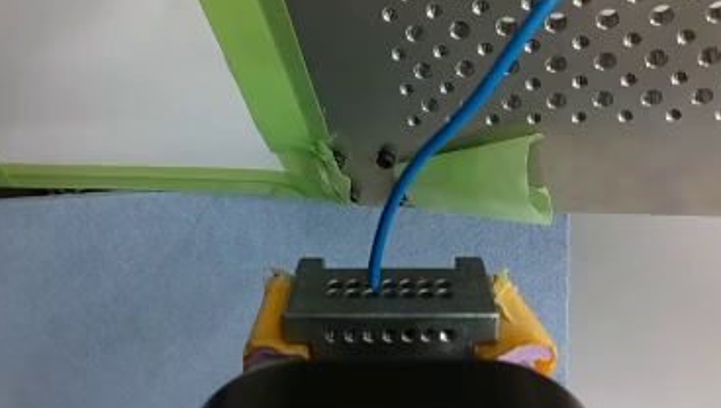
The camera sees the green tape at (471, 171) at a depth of 0.313 metres.
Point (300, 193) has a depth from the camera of 0.387 metres.
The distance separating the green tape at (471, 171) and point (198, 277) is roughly 0.261 metres.
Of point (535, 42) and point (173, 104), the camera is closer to point (535, 42).
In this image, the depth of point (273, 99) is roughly 0.326 metres.
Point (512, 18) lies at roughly 0.253 metres from the camera.
